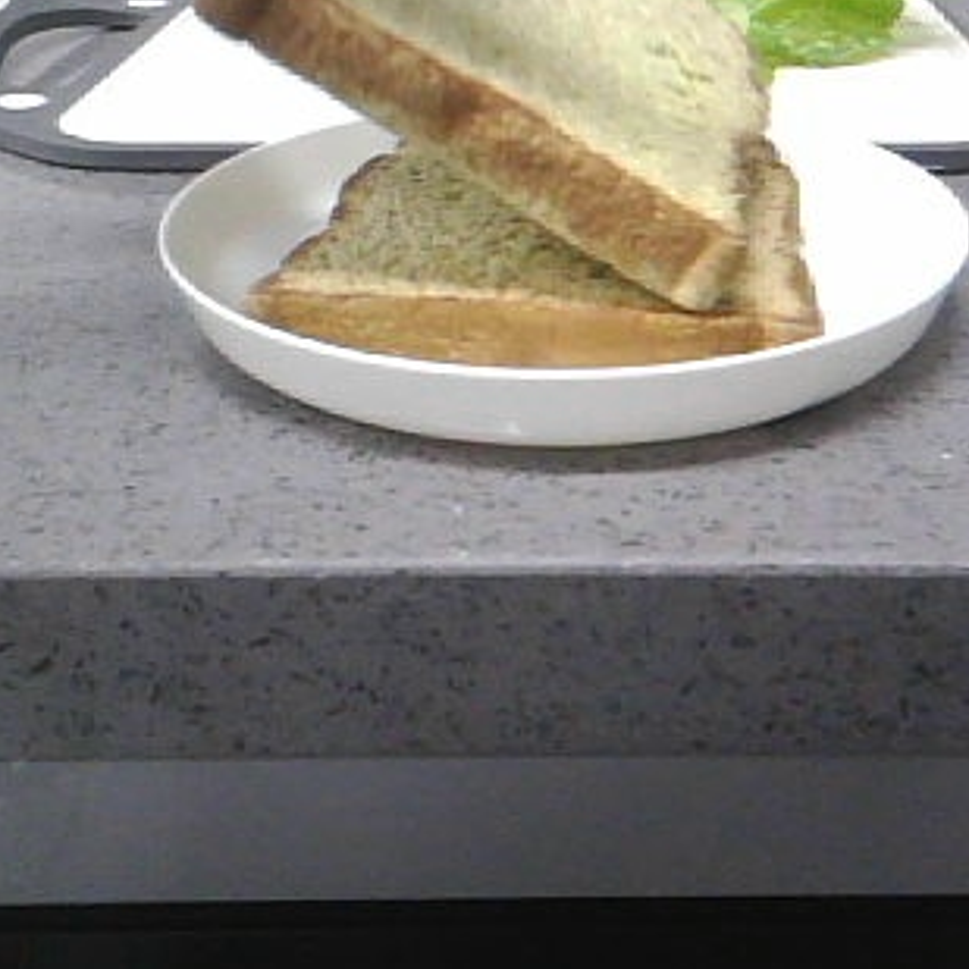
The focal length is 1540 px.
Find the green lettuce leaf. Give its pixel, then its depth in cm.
(823, 4), 54.6 cm
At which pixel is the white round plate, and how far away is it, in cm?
(885, 243), 37.9 cm
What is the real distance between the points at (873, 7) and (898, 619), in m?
0.32
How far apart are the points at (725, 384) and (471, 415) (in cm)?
4.7
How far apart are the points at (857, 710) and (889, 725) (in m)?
0.007
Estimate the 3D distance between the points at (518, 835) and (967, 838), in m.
0.09
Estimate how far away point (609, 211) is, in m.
0.29
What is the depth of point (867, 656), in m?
0.27
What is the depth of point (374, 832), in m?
0.30
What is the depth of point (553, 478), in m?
0.29
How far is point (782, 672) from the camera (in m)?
0.27
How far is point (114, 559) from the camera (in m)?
0.26
